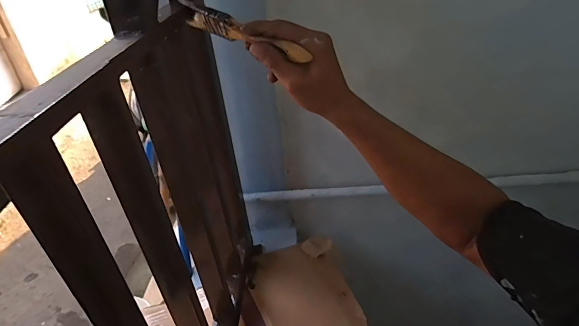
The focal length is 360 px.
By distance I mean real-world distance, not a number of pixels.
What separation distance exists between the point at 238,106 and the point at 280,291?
369mm

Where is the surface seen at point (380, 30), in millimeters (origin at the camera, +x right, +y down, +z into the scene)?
(149, -221, 600)

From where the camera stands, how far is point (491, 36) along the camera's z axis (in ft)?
1.569

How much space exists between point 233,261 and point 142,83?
1.293ft

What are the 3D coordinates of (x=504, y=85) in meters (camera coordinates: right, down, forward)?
(0.296, -0.108, 0.520)

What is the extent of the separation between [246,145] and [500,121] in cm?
43.6

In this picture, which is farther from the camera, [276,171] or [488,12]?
[276,171]

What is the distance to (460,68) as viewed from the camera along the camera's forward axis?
1.816 ft

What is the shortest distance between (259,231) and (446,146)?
441 mm

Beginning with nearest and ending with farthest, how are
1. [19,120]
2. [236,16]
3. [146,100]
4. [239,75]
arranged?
[19,120] → [146,100] → [236,16] → [239,75]

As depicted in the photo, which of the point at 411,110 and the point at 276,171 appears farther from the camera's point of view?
the point at 276,171

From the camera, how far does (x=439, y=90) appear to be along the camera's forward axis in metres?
0.605

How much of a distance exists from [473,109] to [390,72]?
0.145 metres

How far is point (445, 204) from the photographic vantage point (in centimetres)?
42.0

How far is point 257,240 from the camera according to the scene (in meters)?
0.844

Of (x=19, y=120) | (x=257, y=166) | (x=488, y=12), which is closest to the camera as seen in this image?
(x=19, y=120)

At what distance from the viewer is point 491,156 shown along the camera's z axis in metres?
0.622

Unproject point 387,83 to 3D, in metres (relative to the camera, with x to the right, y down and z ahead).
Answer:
(0.173, -0.143, 0.654)

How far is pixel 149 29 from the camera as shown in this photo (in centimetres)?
32.4

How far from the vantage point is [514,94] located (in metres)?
0.516

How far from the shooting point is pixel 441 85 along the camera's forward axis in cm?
59.6

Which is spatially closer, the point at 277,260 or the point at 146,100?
the point at 146,100

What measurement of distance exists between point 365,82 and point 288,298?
1.433 feet
